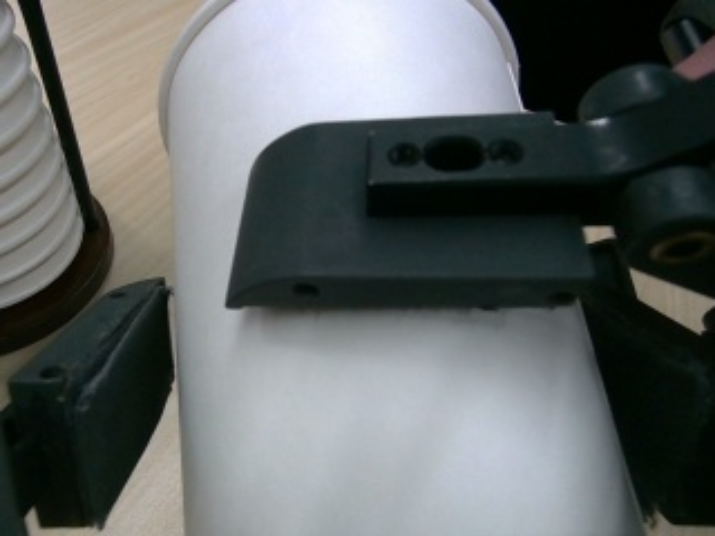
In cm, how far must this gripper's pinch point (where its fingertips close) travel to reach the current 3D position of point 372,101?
5.2

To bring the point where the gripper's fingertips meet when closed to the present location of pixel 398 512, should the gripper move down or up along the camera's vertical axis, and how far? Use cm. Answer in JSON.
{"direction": "down", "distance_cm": 2.2}

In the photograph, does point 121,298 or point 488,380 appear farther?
point 121,298

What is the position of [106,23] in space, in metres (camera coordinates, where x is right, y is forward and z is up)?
(-0.203, 0.374, 0.198)

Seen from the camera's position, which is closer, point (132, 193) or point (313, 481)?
point (313, 481)

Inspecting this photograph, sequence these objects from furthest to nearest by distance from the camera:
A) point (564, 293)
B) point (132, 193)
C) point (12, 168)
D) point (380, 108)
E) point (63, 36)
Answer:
point (63, 36) → point (132, 193) → point (12, 168) → point (380, 108) → point (564, 293)

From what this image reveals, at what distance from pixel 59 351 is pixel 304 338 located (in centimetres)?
3.7

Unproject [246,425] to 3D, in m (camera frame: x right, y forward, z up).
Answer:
(-0.015, 0.065, -0.022)

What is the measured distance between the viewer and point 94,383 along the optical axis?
2.56 inches

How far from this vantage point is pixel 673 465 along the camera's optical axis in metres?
0.068

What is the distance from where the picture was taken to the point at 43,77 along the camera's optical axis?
0.167 m

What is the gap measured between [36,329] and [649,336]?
0.211 metres

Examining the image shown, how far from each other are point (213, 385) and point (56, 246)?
0.521 feet

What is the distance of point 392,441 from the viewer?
5.9 centimetres

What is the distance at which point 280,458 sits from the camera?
0.204ft

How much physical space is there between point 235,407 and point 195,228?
31 millimetres

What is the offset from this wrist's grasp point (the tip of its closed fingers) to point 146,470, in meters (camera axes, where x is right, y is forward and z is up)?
(-0.078, 0.058, -0.067)

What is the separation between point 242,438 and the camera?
0.215 ft

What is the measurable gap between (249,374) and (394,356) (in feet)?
0.068

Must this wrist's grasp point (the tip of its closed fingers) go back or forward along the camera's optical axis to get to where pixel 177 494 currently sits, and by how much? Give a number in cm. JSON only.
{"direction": "forward", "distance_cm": 5.6}

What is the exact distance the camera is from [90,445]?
0.064m

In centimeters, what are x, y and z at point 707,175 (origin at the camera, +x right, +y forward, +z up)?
(3.2, 4.6, 0.8)

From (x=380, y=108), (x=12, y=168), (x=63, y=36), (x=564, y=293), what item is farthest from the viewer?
(x=63, y=36)

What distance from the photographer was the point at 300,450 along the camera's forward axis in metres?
0.061

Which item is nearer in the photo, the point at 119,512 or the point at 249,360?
the point at 249,360

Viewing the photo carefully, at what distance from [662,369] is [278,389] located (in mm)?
52

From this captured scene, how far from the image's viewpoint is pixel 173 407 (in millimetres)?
189
